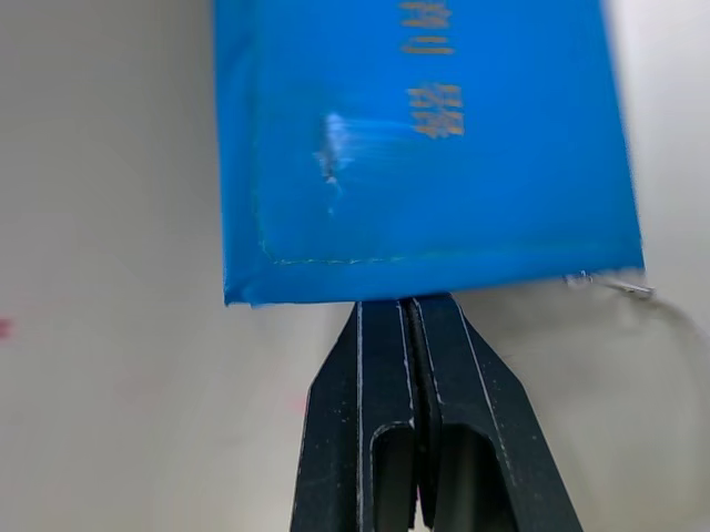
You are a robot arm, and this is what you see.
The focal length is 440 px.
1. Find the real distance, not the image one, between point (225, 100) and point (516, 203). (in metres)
It's about 0.058 m.
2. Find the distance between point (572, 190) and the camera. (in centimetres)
It's about 8.4 cm away.
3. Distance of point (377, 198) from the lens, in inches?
Point (377, 198) sits about 3.1 in away.
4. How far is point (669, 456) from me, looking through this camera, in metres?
It's roughly 0.099 m from the lens.
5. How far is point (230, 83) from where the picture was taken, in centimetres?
Its depth is about 8.2 cm.
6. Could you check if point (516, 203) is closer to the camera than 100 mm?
yes
